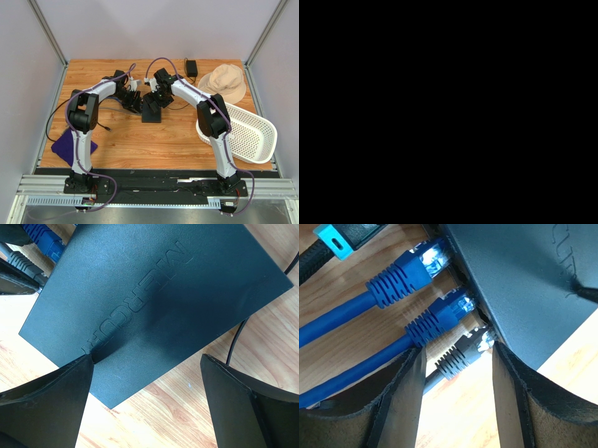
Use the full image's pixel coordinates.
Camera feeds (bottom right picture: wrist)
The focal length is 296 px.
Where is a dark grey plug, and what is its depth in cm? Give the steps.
Location: (461, 357)
Endpoints: (456, 341), (474, 361)
Size in pixels = sqrt((474 - 456)^2 + (361 - 341)^2) = 27 px
Actual size ≈ 1.4 cm
Distance = focal length * actual size / size in pixels = 296 * 1.4 / 27 = 15.3 cm
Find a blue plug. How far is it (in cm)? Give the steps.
Location: (403, 276)
Endpoints: (371, 293), (446, 251)
Size in pixels = sqrt((446 - 371)^2 + (293 - 251)^2) = 86 px
Actual size ≈ 3.2 cm
Distance = focal length * actual size / size in pixels = 296 * 3.2 / 86 = 11.0 cm
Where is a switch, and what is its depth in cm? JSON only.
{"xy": [526, 228], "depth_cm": 12.4}
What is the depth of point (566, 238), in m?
0.142
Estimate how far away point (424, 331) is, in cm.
13.2
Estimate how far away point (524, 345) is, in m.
0.161
